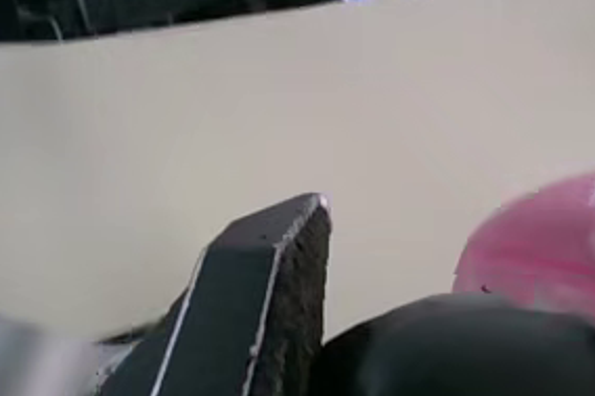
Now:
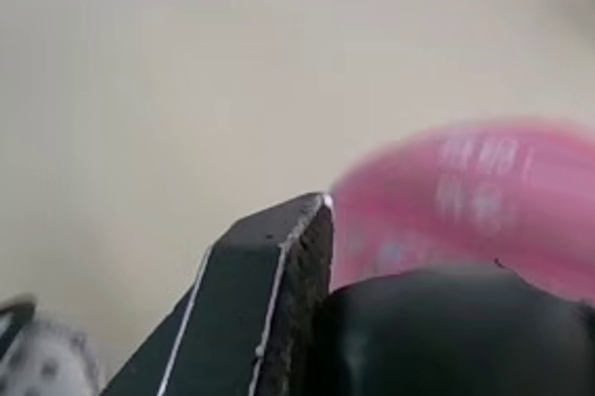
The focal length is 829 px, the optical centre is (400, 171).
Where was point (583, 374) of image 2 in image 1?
on the gripper
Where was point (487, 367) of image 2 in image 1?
on the gripper
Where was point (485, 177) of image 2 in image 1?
out of view
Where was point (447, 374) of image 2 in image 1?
on the gripper
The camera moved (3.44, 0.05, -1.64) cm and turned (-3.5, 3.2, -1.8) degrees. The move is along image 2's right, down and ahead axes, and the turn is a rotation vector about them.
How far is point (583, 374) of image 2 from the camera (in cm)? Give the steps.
In image 1: it moves with the camera, so can't triangulate
Depth by eye ~ 7.4 cm
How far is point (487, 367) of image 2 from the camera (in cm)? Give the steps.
In image 1: it moves with the camera, so can't triangulate
Depth by eye ~ 7.2 cm
